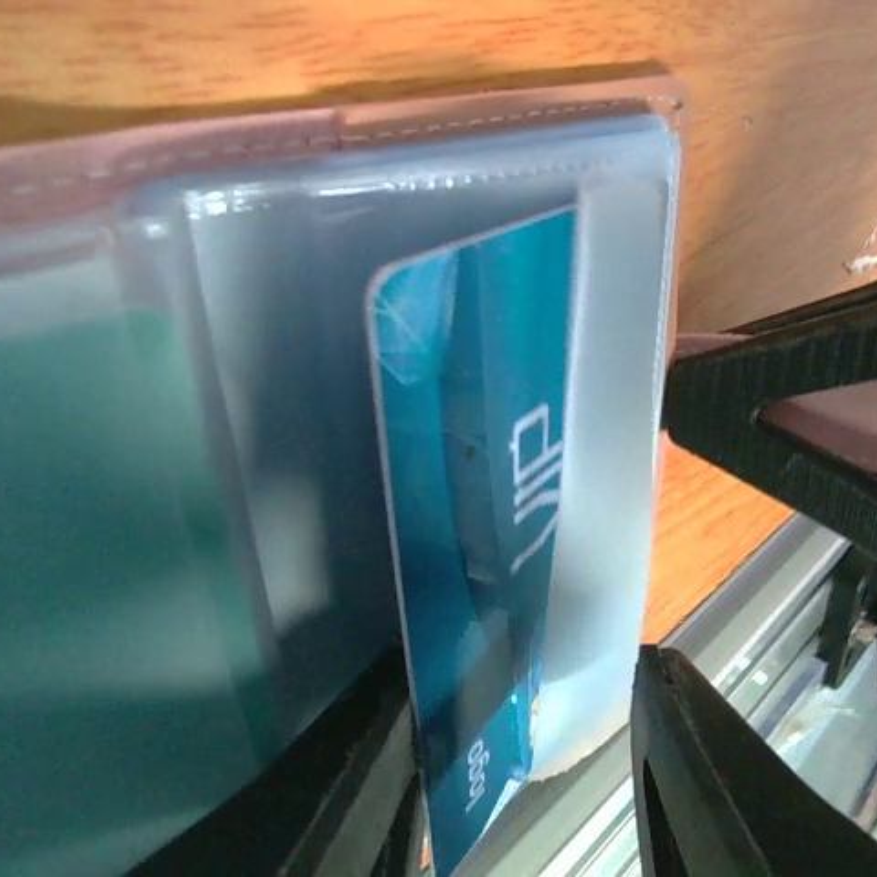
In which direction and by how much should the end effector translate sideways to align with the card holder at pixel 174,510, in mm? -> 35 mm to the left
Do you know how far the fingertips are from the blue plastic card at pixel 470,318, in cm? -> 5.1 cm
